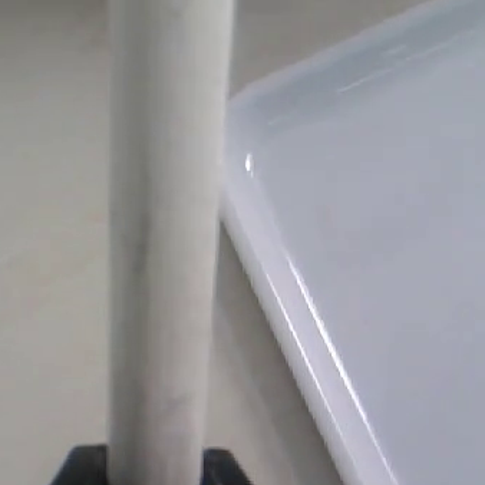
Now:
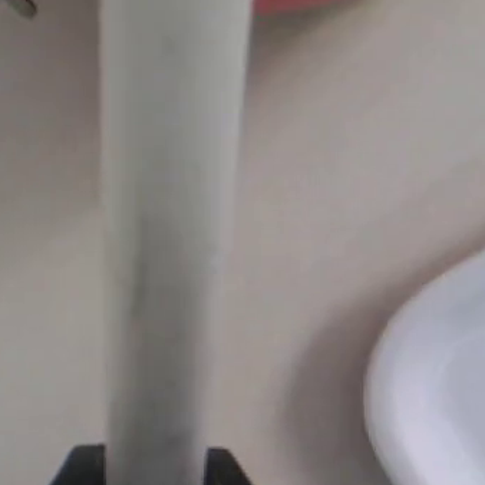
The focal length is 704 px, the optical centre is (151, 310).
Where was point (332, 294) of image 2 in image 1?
hidden
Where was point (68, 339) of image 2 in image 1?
[29, 116]
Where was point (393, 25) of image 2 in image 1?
out of view
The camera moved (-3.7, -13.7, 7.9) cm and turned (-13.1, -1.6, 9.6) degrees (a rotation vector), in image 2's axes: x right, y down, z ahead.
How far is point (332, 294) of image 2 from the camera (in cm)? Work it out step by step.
In image 1: hidden, so can't triangulate
Estimated depth ≈ 16.9 cm
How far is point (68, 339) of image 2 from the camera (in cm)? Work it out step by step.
In image 1: (29, 116)
Lens distortion: small
Corrected for the turn = (29, 116) rotated by (13.1, 1.6, -9.6) degrees = (-9, -45)
Disparity in y = -45 − 339 = -384 px
Pixels from centre = -45 − 310 = -355 px
Depth = (focal length × move down − pixels from centre × move ahead) / disparity = (704 × (-13.7) − (-355) × 7.9) / (-384) = (-9644.8 − (-2804.5)) / (-384) = -6840.3 / (-384) = 17.8 cm
